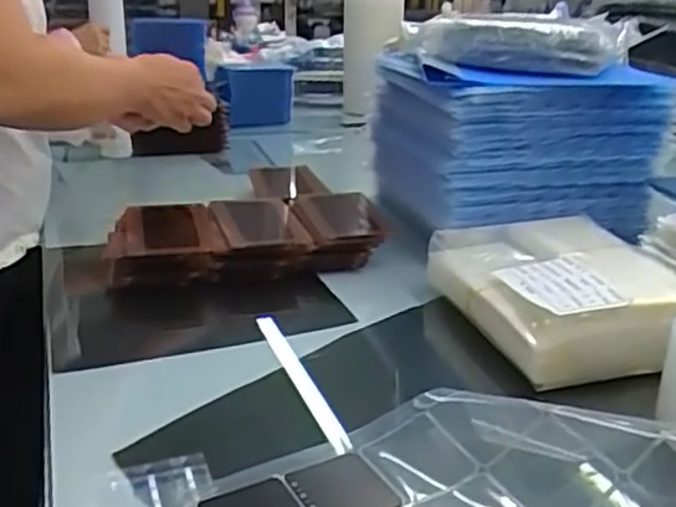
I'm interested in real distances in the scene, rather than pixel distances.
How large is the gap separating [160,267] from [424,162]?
0.938ft

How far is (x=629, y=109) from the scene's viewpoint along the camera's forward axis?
70.7 centimetres

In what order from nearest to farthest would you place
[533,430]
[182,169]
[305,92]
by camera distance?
[533,430], [182,169], [305,92]

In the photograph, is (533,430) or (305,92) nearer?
(533,430)

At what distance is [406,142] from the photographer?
0.83 m

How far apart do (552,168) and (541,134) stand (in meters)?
0.04

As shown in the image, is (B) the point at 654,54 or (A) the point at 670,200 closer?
(A) the point at 670,200

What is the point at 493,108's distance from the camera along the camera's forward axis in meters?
0.68

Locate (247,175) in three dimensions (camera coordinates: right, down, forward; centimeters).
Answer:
(-12.6, -10.9, 104.3)

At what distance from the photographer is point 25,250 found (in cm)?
80.2

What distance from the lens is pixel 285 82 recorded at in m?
1.39

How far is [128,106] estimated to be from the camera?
829mm

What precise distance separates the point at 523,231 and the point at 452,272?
0.283ft

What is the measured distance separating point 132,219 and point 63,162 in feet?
0.72

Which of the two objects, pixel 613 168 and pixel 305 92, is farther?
pixel 305 92

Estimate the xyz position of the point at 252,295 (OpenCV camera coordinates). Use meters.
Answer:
(-0.082, 0.040, 0.715)

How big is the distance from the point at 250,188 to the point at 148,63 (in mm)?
274

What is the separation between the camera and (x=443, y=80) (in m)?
0.69

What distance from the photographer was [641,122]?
718 mm

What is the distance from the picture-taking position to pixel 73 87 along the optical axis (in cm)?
73.9

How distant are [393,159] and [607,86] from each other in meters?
0.28

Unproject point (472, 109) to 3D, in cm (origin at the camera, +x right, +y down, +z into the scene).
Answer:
(12.2, -13.0, 66.9)

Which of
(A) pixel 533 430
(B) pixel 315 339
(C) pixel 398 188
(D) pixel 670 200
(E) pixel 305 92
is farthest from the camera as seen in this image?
(E) pixel 305 92
